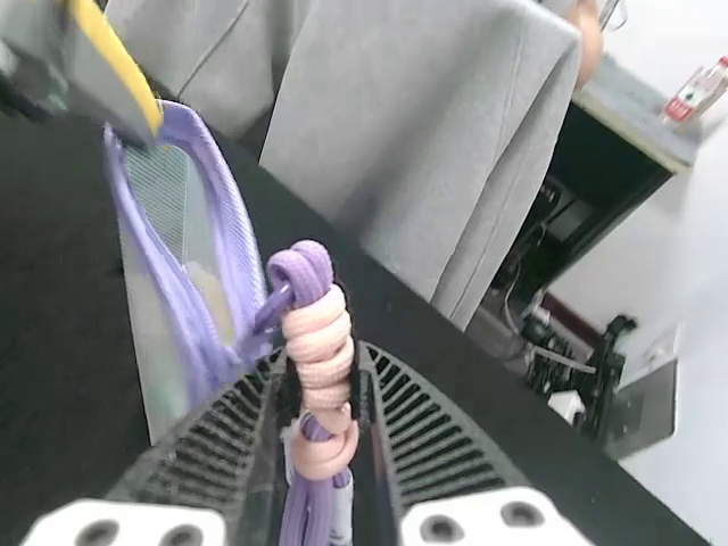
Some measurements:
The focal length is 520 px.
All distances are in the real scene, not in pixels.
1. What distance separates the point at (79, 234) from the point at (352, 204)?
Roughly 31.5 cm.
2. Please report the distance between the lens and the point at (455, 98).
Roughly 53.1 cm.
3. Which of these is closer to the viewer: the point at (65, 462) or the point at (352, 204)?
The point at (65, 462).
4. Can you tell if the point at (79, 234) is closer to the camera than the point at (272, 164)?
Yes.
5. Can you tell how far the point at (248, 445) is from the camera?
Roughly 9.3 cm.
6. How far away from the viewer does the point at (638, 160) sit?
Roughly 130.9 cm.
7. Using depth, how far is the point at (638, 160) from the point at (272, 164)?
Roughly 108.6 cm.
